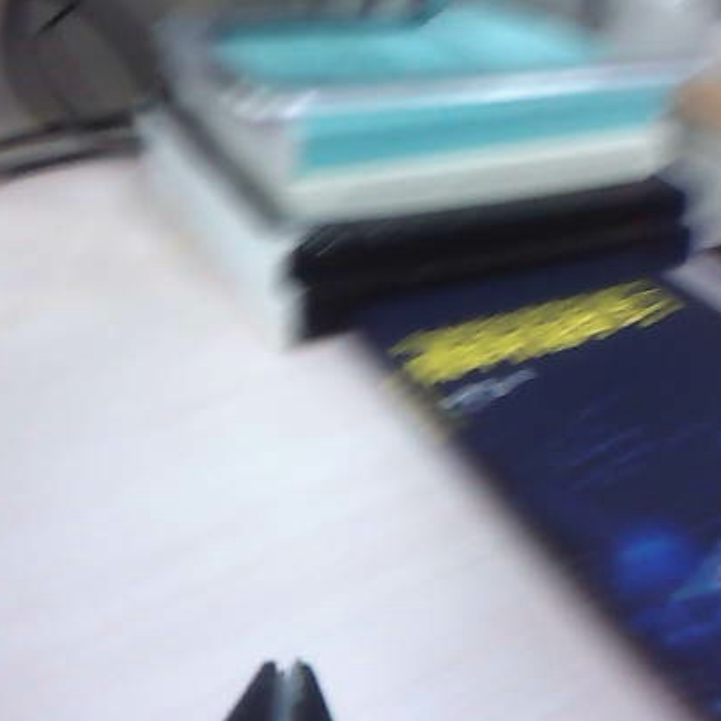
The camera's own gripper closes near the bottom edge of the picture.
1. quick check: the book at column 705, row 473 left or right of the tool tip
right
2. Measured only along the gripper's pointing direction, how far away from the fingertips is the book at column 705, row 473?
19.1cm
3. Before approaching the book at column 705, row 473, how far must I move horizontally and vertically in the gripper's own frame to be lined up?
14.0cm to the right, 10.8cm down
